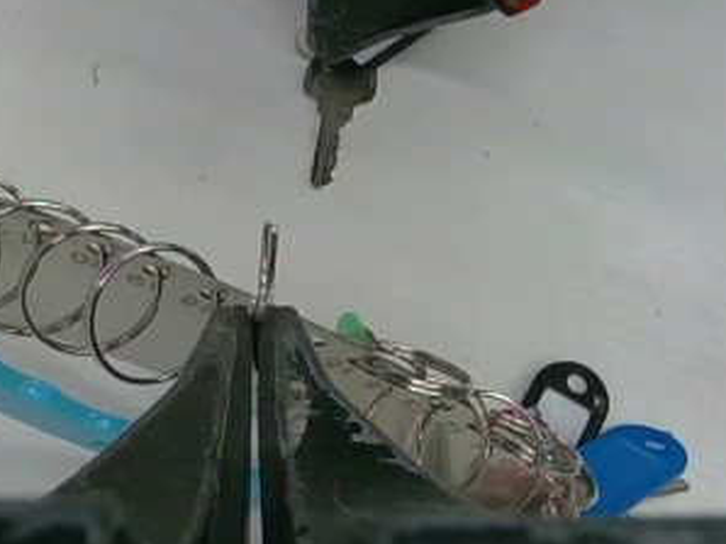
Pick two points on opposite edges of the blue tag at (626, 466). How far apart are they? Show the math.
Physical size ≈ 1.9 cm
Endpoints: (606, 433), (647, 499)
Size in pixels = √((647 - 606)² + (499 - 433)²) = 78 px
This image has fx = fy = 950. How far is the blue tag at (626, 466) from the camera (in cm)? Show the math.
Distance = focal length · physical size / size in pixels = 950 · 1.9 / 78 = 23.1 cm
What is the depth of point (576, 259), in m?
0.29
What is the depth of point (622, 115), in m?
0.31
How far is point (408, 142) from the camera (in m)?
0.31
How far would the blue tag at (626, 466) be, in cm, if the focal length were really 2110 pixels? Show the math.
Distance = focal length · physical size / size in pixels = 2110 · 1.9 / 78 = 51.4 cm
